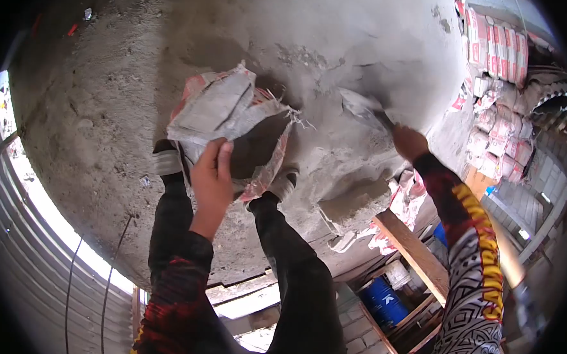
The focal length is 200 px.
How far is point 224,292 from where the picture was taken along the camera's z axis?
1204 mm

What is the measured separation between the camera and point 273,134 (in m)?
0.621

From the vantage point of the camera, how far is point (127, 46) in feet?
1.173

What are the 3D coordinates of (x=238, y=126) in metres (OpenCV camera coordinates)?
(-0.074, -0.083, 0.314)

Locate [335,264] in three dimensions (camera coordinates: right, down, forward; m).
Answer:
(0.434, 0.736, 1.507)

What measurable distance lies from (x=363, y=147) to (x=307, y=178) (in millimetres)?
292

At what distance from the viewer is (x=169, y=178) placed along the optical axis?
62.5cm

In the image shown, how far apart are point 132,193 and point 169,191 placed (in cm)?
24.3

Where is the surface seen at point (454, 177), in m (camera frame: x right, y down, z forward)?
(0.316, 0.002, 0.262)

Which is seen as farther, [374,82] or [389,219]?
[389,219]

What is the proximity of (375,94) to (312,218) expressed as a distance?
0.752 m

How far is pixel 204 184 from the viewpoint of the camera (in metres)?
0.284

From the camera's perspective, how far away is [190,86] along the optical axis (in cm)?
47.3

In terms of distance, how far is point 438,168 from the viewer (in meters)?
0.283

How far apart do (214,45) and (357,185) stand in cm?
88.9

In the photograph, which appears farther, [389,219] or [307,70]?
[389,219]

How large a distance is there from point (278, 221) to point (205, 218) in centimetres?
44.7

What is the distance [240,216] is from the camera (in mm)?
899

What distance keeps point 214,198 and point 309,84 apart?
422 millimetres

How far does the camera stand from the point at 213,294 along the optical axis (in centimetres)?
116.4
